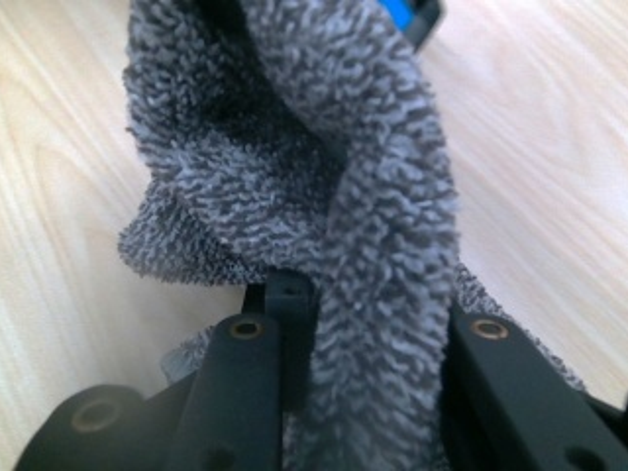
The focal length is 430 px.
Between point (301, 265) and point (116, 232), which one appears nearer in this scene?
point (301, 265)

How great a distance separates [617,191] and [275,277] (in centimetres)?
14.8

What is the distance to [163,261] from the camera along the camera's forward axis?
111 mm

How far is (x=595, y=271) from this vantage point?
6.10 inches

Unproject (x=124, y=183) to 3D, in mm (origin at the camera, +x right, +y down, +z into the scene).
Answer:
(-71, -20, 158)

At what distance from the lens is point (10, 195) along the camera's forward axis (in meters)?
0.15

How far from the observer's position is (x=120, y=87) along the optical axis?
17.1 cm

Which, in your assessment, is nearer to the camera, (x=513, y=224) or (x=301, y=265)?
(x=301, y=265)

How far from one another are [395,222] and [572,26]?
7.22 inches

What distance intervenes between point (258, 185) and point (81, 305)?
3.56 inches

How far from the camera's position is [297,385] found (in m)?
0.08

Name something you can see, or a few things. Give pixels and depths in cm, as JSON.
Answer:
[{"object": "grey terry cloth", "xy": [350, 197], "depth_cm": 7.3}]

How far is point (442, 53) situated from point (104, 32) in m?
0.14

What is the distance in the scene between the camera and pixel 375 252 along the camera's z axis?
7.0 cm

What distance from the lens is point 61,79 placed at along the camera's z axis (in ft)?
0.56

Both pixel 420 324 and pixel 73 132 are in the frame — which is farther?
pixel 73 132

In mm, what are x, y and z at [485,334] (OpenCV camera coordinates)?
(29, 17, 73)

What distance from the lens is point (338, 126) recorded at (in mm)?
76
